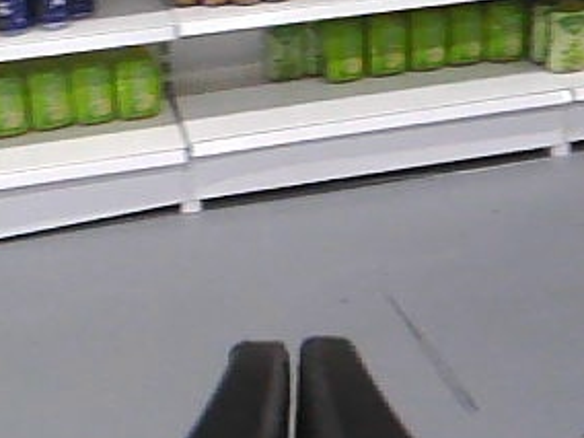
Depth to the point at (418,309), please.
a. 11 ft
b. 6 ft
c. 20 ft
d. 3 ft
Answer:
b. 6 ft
Quick one: depth of the point at (352,247)?
a. 4 ft
b. 24 ft
c. 13 ft
d. 7 ft
Answer:
d. 7 ft
Depth comparison between the point at (402,332) and the point at (140,62): which is farther?
a. the point at (140,62)
b. the point at (402,332)
Answer:
a. the point at (140,62)
Tell me the distance between the camera and the point at (95,89).
a. 8 ft
b. 12 ft
Answer:
a. 8 ft
